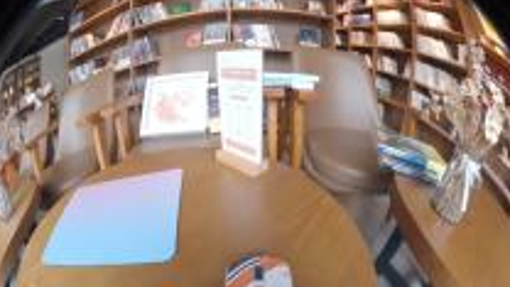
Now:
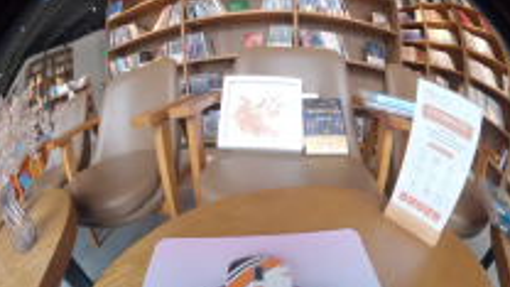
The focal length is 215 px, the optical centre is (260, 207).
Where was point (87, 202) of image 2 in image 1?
[48, 189]
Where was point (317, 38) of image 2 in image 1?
[248, 30]
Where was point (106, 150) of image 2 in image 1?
[64, 150]
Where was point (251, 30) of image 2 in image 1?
[191, 30]
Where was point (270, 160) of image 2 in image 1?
[177, 141]
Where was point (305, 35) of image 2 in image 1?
[237, 30]
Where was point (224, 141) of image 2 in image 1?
[145, 130]
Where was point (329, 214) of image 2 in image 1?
[173, 163]
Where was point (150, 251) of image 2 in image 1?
[72, 195]
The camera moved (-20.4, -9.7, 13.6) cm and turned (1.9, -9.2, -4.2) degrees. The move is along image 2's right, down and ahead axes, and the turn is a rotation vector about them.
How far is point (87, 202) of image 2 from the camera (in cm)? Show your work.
In image 1: (48, 189)
Lens distortion: too large to triangulate
Depth by eye ≈ 50.0 cm
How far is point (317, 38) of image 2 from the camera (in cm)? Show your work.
In image 1: (248, 30)
Lens distortion: too large to triangulate
Depth by eye ≈ 116.6 cm
